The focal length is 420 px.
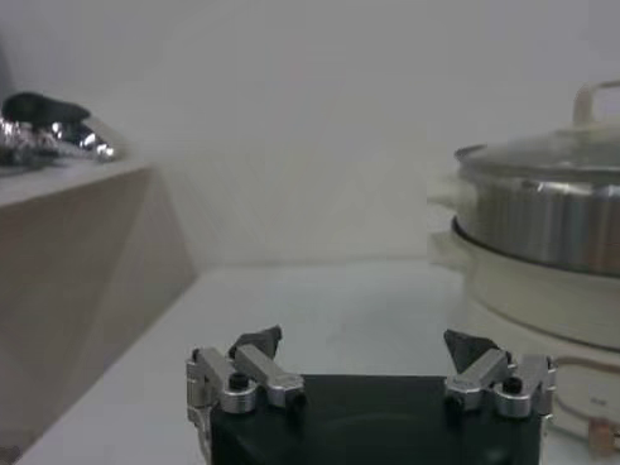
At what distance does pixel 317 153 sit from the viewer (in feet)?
2.322

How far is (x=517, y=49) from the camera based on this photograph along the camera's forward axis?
611mm

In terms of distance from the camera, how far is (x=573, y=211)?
0.883ft

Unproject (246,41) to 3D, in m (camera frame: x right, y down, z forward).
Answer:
(-0.099, -0.305, 0.674)

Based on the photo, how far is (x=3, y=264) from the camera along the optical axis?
86.5cm

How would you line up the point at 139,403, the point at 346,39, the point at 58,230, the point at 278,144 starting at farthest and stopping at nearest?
1. the point at 58,230
2. the point at 278,144
3. the point at 346,39
4. the point at 139,403

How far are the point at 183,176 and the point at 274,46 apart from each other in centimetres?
27.3

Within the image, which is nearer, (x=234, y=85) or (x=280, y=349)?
(x=280, y=349)

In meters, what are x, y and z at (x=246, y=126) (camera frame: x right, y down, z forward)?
(-0.105, -0.178, 0.714)

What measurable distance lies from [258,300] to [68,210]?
428mm

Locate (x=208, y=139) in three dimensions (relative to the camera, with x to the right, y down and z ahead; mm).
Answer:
(-171, -159, 730)

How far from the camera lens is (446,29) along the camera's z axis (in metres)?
0.621

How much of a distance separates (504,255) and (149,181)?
64.0 centimetres

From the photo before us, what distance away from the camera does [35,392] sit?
96.8cm

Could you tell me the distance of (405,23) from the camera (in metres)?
0.628

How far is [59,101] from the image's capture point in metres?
0.696

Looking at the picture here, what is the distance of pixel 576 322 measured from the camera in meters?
0.287

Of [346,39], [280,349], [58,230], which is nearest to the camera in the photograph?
[280,349]

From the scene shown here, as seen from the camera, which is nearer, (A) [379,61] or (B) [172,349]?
(B) [172,349]

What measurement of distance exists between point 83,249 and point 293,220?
16.29 inches

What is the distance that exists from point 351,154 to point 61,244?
58.2cm

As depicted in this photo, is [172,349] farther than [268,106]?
No

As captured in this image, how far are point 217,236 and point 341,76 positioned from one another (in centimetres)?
35.9
